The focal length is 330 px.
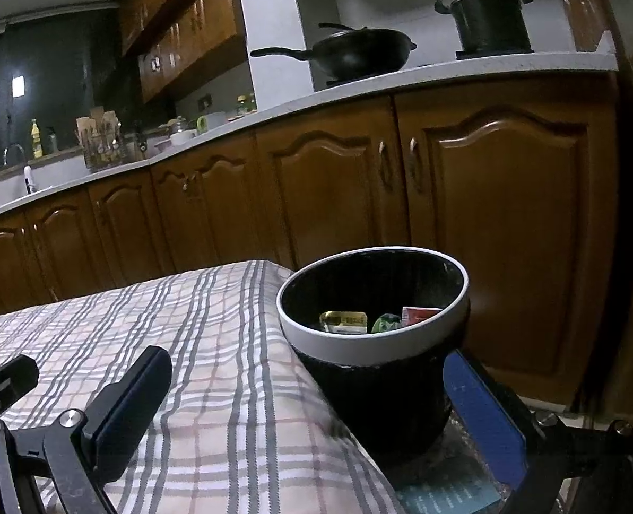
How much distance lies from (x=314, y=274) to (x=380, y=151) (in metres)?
0.38

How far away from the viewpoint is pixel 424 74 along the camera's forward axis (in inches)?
20.16

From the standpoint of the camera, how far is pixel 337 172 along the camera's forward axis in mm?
767

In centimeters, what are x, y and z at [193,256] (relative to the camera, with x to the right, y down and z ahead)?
(-57.5, -0.2, 145.5)

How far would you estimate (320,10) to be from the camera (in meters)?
1.04

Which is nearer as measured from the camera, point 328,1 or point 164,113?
point 328,1

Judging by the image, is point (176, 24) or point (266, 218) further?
point (176, 24)

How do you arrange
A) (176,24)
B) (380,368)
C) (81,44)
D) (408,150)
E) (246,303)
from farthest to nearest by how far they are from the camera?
(81,44) > (176,24) > (408,150) > (246,303) > (380,368)

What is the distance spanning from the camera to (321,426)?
199mm

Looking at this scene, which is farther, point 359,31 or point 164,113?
point 164,113

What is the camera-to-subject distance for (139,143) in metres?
1.74

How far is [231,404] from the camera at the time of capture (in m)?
0.22

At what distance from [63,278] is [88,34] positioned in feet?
6.03

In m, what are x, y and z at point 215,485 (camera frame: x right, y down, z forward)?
(-0.059, 0.137, 0.154)

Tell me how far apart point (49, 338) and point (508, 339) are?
0.87m

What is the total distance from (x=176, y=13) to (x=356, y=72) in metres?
1.34

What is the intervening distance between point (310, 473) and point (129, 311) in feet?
1.25

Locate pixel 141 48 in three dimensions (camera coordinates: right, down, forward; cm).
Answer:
(-119.5, -145.2, 167.9)

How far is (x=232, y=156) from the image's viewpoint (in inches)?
39.51

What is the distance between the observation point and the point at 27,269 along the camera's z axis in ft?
3.48

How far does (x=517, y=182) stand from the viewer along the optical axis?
1.662 ft

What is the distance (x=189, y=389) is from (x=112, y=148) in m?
1.92

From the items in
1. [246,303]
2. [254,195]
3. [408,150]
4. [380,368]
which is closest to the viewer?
[380,368]
